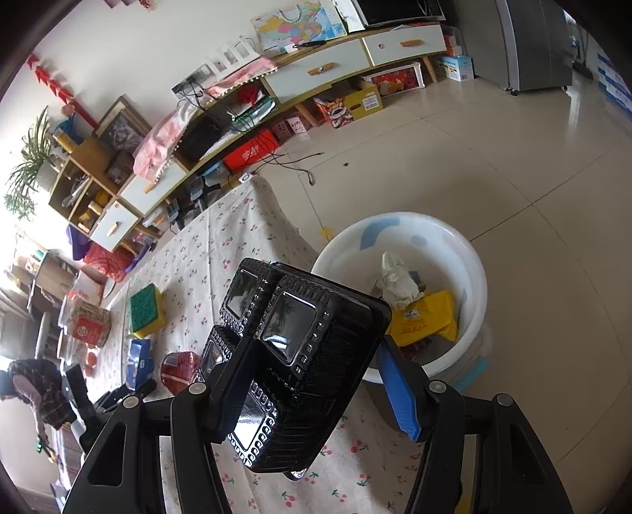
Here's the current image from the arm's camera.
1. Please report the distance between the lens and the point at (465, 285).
It's roughly 23.9 centimeters from the lens.
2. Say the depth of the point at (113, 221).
97.3 centimeters.
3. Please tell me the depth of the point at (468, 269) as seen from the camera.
About 22.0 centimeters from the camera.
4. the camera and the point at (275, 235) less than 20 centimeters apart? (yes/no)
No
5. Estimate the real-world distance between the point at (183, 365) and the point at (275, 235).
Looks like 20.7 centimeters.
